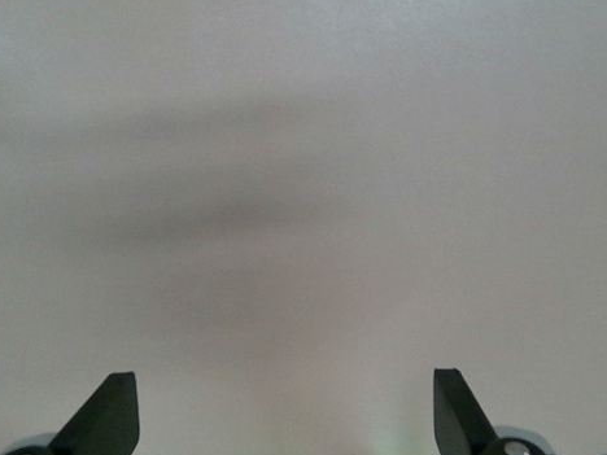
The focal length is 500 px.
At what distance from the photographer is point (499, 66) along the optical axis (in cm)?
50.5

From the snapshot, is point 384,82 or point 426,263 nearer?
point 384,82

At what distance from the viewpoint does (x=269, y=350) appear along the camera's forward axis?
62.8cm

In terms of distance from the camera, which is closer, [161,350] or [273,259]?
[273,259]

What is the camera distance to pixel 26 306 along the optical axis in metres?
0.614

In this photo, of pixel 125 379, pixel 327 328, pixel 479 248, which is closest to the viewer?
pixel 125 379

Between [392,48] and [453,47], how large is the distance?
0.063 m

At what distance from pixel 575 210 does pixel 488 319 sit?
163 millimetres

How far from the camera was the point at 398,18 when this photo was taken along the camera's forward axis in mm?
491

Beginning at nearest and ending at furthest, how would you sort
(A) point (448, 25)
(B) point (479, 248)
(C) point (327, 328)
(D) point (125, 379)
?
(D) point (125, 379) < (A) point (448, 25) < (B) point (479, 248) < (C) point (327, 328)

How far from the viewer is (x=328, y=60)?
19.96 inches

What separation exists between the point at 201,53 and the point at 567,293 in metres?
0.500

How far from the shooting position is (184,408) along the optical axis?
66.0cm

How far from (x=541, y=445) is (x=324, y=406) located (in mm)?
295

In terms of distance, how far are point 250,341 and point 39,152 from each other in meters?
0.323

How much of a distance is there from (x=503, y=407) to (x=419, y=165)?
0.345 meters

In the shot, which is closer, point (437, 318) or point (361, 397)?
point (437, 318)

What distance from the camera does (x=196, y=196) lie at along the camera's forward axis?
56.1 centimetres

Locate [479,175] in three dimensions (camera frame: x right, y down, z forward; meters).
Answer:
(0.194, -0.057, 0.546)

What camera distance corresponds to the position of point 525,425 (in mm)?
660

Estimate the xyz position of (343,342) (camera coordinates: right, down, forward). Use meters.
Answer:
(0.049, 0.140, 0.623)

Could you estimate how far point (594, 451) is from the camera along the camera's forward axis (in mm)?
673

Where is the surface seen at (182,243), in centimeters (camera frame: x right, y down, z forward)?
(-13.8, 1.7, 58.1)
